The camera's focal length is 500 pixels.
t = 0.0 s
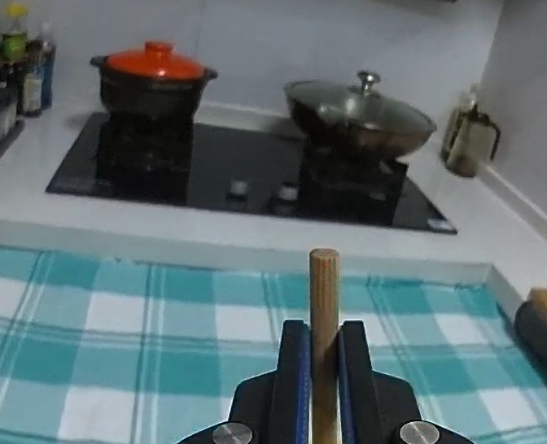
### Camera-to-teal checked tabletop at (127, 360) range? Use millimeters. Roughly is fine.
564 millimeters

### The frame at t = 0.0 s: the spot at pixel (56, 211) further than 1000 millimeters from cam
no

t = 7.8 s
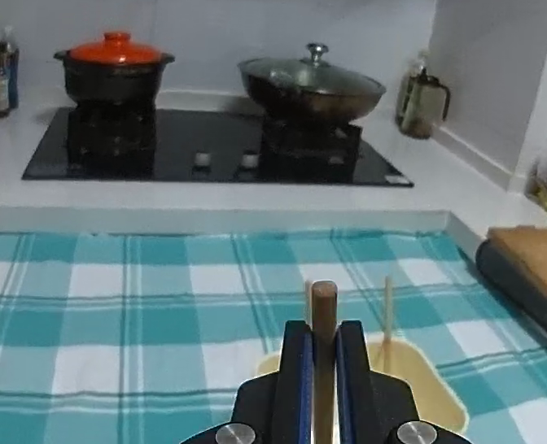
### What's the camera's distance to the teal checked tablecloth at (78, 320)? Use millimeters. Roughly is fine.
595 millimeters

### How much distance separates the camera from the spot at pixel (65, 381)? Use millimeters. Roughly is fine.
502 millimeters

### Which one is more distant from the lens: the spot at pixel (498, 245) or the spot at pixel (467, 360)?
the spot at pixel (498, 245)

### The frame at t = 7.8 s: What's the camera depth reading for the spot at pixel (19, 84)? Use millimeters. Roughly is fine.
1140 millimeters

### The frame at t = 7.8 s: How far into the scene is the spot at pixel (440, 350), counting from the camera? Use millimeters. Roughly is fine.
632 millimeters

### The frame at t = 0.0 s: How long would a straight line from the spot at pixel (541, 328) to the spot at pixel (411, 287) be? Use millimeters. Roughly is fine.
230 millimeters

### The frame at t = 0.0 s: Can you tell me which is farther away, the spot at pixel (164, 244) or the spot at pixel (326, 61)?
the spot at pixel (326, 61)

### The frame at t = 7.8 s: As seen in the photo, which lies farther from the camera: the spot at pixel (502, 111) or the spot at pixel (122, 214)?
the spot at pixel (502, 111)

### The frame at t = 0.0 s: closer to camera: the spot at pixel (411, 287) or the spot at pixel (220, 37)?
the spot at pixel (411, 287)

